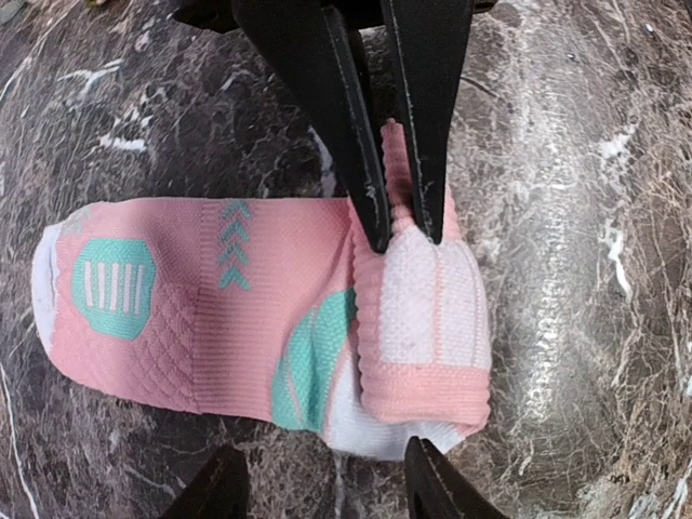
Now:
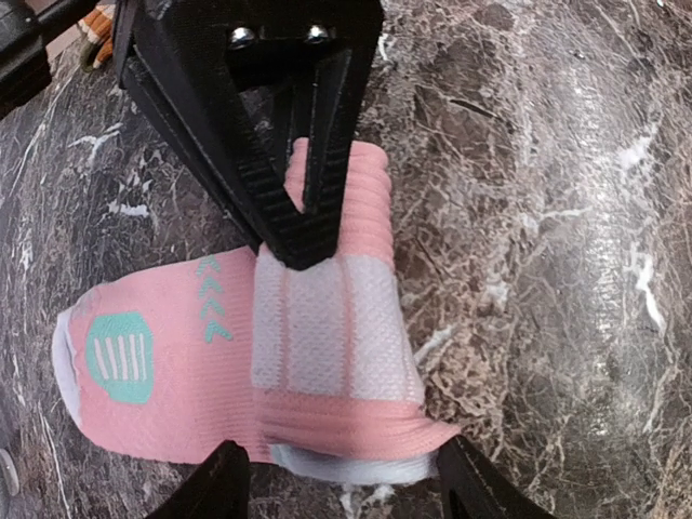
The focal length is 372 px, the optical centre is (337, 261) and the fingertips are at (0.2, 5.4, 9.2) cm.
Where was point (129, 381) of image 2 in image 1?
[116, 312]
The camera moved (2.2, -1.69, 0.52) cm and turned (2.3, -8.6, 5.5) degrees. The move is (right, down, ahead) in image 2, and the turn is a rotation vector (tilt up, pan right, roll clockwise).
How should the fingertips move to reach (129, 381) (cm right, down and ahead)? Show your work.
Match in image 1: (116, 312)
Lens distortion: significant, but it mostly cancels in the depth
Corrected for the turn = (116, 312) rotated by (-2.3, 8.6, -5.5) degrees = (191, 340)
Parallax in x = 191 - 129 = 62 px
Pixels from centre = 191 - 337 = -146 px
Depth = (focal length * move right - pixels from centre * move ahead) / parallax = (372 * 2.2 - (-146) * 0.52) / 62 = (818.4 - (-75.92)) / 62 = 894.32 / 62 = 14.4 cm
Right of the camera: about -9.4 cm
Down from the camera: about 5.4 cm
Offset = (right, down, depth) - fingertips = (-9.4, 5.4, 14.4) - (0.2, 5.4, 9.2) = (-9.6, 0.0, 5.2) cm
Between the fingers? no
